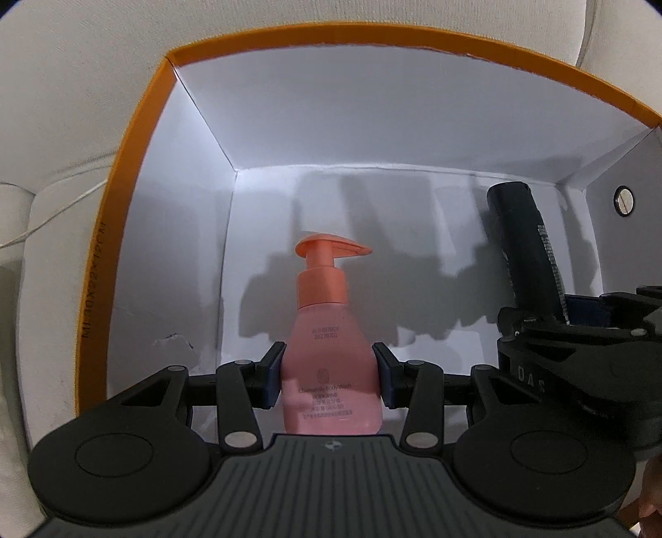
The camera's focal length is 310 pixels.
* **the surface at (419, 261)/the surface at (271, 64) closer to camera:** The surface at (271, 64)
* **the surface at (221, 64) distance from viewpoint:** 133 millimeters
* **the surface at (513, 109) camera depth:** 155 millimeters
